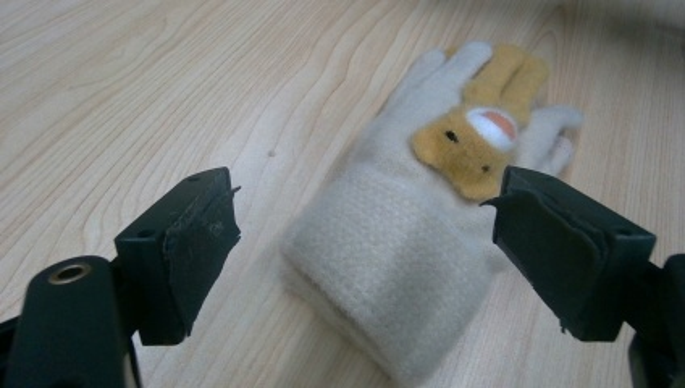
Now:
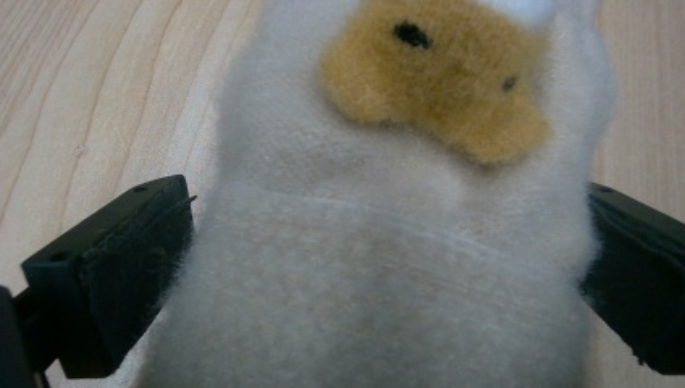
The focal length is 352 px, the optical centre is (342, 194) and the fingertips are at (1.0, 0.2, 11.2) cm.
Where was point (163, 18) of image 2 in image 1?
[325, 96]
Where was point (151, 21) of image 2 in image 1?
[317, 96]
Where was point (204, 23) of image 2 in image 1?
[347, 103]
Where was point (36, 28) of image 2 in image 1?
[256, 83]
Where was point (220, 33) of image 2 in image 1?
[356, 111]
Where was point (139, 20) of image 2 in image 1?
[311, 93]
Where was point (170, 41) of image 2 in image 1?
[327, 108]
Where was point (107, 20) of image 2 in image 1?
[294, 89]
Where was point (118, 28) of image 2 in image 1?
[300, 95]
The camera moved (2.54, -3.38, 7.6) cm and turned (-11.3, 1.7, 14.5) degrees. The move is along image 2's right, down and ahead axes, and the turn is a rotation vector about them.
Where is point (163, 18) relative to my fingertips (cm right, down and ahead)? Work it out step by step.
Match in image 1: (325, 96)
Lens distortion: small
With the camera's turn undone = (325, 96) rotated by (11.3, -1.7, -14.5) degrees = (278, 26)
Parallax in x = 278 - 163 = 115 px
Pixels from centre = 278 - 342 = -64 px
Depth = (focal length × move right - pixels from centre × move ahead) / parallax = (352 × 2.54 - (-64) × 7.6) / 115 = (894.08 - (-486.4)) / 115 = 1380.48 / 115 = 12.0 cm
Right of the camera = (x - centre x) × depth / focal length = (163 - 342) × 12.0 / 352 = -6.1 cm
Down from the camera = (y - centre y) × depth / focal length = (18 - 194) × 12.0 / 352 = -6.0 cm
Offset = (right, down, depth) - fingertips = (-6.1, -6.0, 12.0) - (1.0, 0.2, 11.2) = (-7.1, -6.2, 0.8) cm
If I closed now, would that point be between the fingertips? no
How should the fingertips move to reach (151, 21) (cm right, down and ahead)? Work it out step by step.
Match in image 1: (317, 96)
Lens distortion: small
With the camera's turn undone = (317, 96) rotated by (11.3, -1.7, -14.5) degrees = (269, 28)
Parallax in x = 269 - 151 = 118 px
Pixels from centre = 269 - 342 = -73 px
Depth = (focal length × move right - pixels from centre × move ahead) / parallax = (352 × 2.54 - (-73) × 7.6) / 118 = (894.08 - (-554.8)) / 118 = 1448.88 / 118 = 12.3 cm
Right of the camera = (x - centre x) × depth / focal length = (151 - 342) × 12.3 / 352 = -6.7 cm
Down from the camera = (y - centre y) × depth / focal length = (21 - 194) × 12.3 / 352 = -6.0 cm
Offset = (right, down, depth) - fingertips = (-6.7, -6.0, 12.3) - (1.0, 0.2, 11.2) = (-7.7, -6.2, 1.1) cm
If I closed now, would that point be between the fingertips? no
